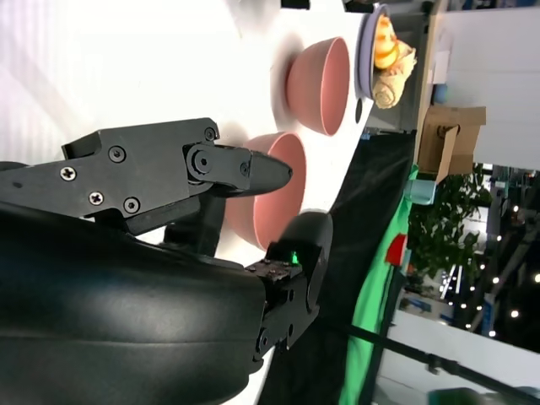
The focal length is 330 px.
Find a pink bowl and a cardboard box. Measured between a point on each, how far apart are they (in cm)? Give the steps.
Pink bowl: pixel (317, 80), depth ~ 36.0 cm
Cardboard box: pixel (450, 130), depth ~ 164.1 cm
Offset in the image plane ~ 87.2 cm
Depth offset = 164.1 - 36.0 = 128.1 cm
Straight-line distance = sqrt(offset in the image plane**2 + depth offset**2) = sqrt(87.2**2 + 128.1**2) = 155.0 cm
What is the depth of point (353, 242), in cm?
92.4
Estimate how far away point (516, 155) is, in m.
1.97
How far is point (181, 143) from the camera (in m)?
0.09
